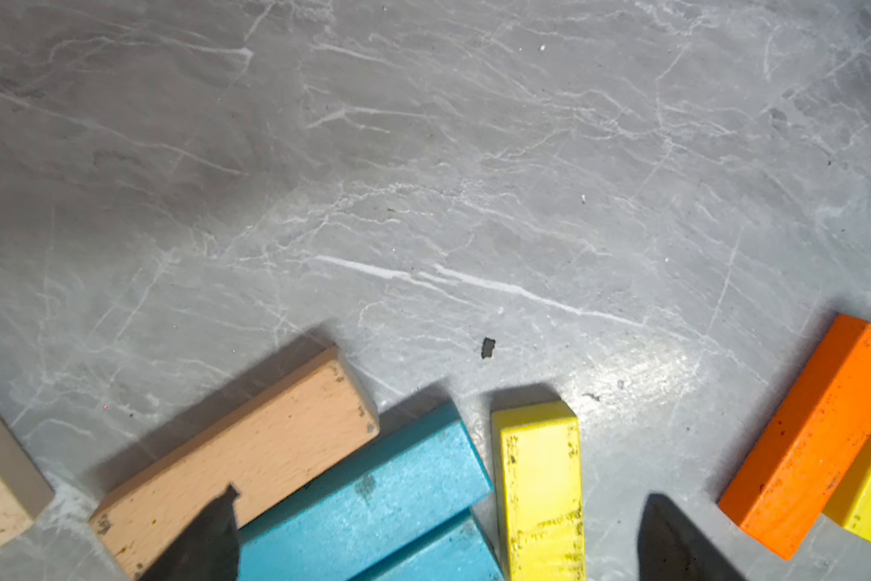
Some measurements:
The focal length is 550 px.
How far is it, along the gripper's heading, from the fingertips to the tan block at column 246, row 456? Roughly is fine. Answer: roughly 6cm
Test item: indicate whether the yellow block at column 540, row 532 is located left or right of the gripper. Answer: right
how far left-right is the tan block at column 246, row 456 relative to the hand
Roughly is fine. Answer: left 6cm
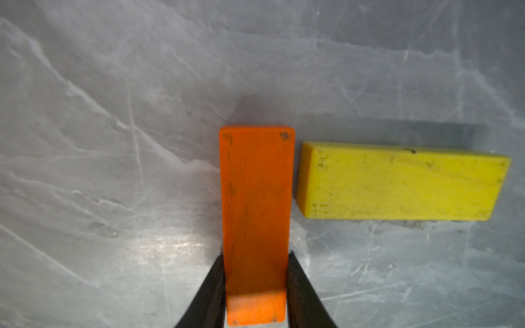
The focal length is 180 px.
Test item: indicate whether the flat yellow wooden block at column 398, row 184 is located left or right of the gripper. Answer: right
